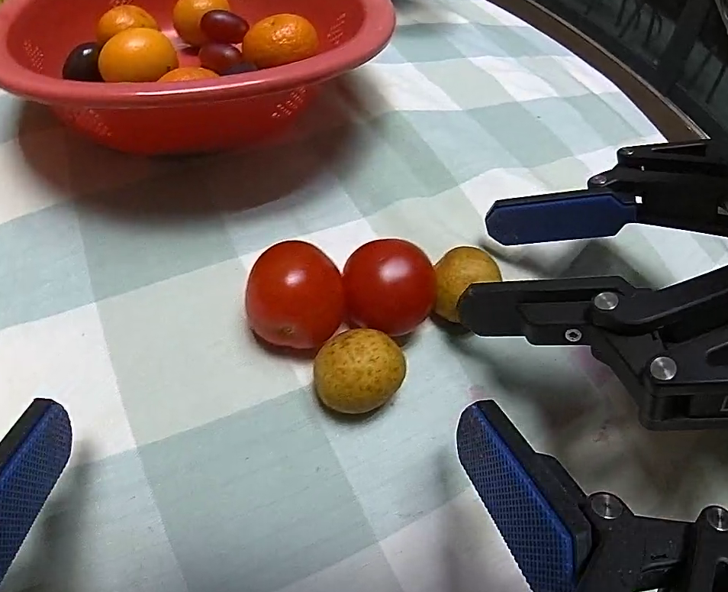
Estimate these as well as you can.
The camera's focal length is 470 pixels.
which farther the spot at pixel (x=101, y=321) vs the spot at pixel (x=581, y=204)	The spot at pixel (x=581, y=204).
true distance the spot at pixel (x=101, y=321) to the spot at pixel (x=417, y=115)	18.2 centimeters.
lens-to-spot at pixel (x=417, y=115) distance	23.3 centimeters.
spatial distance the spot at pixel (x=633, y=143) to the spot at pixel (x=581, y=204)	19.7 centimeters.
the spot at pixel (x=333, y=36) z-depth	21.7 centimeters.
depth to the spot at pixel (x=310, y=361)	14.8 centimeters.
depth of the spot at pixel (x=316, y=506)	12.4 centimeters.
